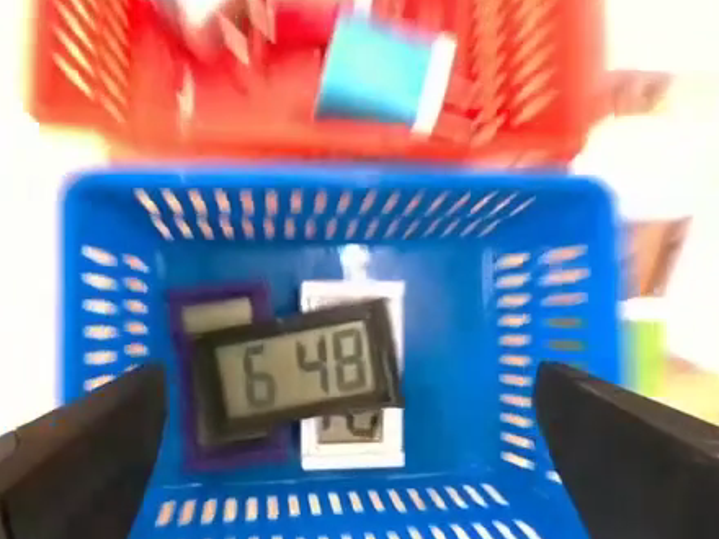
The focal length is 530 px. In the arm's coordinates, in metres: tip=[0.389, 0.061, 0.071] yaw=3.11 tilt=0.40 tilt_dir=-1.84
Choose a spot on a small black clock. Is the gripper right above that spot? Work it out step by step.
Small black clock: at (299, 379)
Spot straight below the gripper: (319, 358)
Gap right in the picture ≈ -0.007 m
Gap up in the picture ≈ -0.006 m
Picture right, in the arm's axes = (cos(yaw), sin(yaw)) = (cos(3.11), sin(3.11)) = (-1.000, 0.032)
Picture up, in the arm's axes = (-sin(yaw), cos(yaw)) = (-0.032, -1.000)
Move = gap right × picture right + gap up × picture up = -0.007 × (-1.000, 0.032) + (-0.006) × (-0.032, -1.000) = (0.007, 0.006) m
New position = tip + move = (0.389, 0.061) + (0.007, 0.006) = (0.396, 0.067) m
Distance to move = √(0.007² + 0.006²) = 0.009 m
Lined up (within 0.02 m)? 0.009 < 0.02, so yes
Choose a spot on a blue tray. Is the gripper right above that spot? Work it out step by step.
Blue tray: at (562, 302)
Spot straight below the gripper: (319, 358)
Gap right in the picture ≈ 0.078 m
Gap up in the picture ≈ 0.017 m
Picture right, in the arm's axes = (cos(yaw), sin(yaw)) = (cos(3.11), sin(3.11)) = (-1.000, 0.032)
Picture up, in the arm's axes = (-sin(yaw), cos(yaw)) = (-0.032, -1.000)
Move = gap right × picture right + gap up × picture up = 0.078 × (-1.000, 0.032) + 0.017 × (-0.032, -1.000) = (-0.079, -0.015) m
New position = tip + move = (0.389, 0.061) + (-0.079, -0.015) = (0.310, 0.046) m
Distance to move = √((-0.079)² + (-0.015)²) = 0.080 m
Lined up (within 0.02 m)? 0.080 ≥ 0.02, so no
